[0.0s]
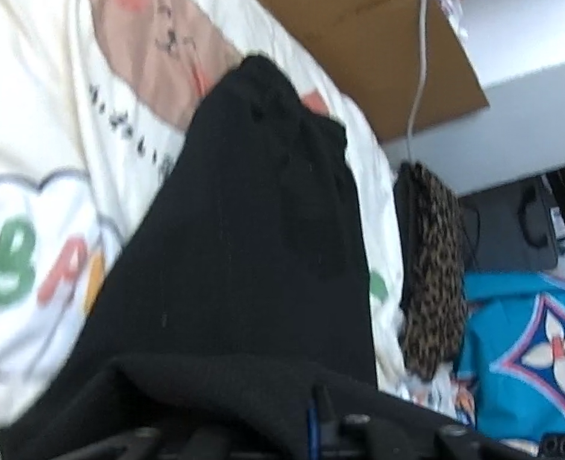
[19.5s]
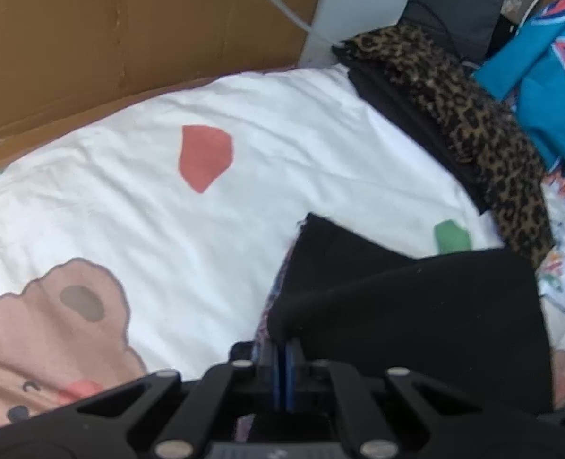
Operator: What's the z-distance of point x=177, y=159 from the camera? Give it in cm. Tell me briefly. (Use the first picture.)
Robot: It's 31.1 centimeters away.
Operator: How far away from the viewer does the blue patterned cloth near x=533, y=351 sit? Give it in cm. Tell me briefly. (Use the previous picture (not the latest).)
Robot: Around 66.5 centimeters.
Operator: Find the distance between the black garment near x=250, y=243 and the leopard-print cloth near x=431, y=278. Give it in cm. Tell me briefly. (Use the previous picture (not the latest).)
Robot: About 36.3 centimeters, straight-line.
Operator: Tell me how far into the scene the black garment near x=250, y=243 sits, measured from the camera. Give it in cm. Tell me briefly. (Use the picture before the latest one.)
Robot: Depth: 33.5 centimeters.
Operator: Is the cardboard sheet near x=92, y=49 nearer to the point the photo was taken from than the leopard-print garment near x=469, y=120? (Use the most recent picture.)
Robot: yes
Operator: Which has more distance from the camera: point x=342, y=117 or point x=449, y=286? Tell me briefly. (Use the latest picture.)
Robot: Point x=342, y=117 is more distant.
